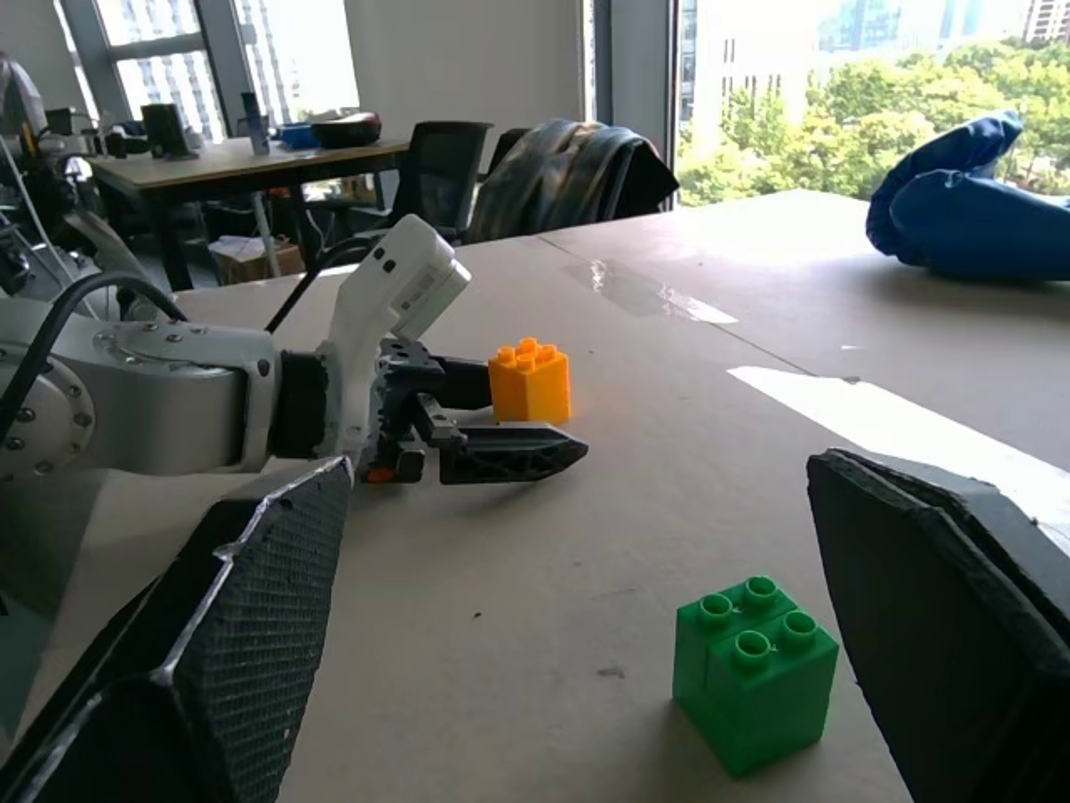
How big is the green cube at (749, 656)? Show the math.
Real span ≈ 4.9 cm
Edge pixels: (720, 593), (792, 751)
Span in the image = √((792 - 720)² + (751 - 593)²) = 174 px
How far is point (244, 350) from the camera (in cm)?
27.4
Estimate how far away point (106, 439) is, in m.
0.254
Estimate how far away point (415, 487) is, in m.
0.322
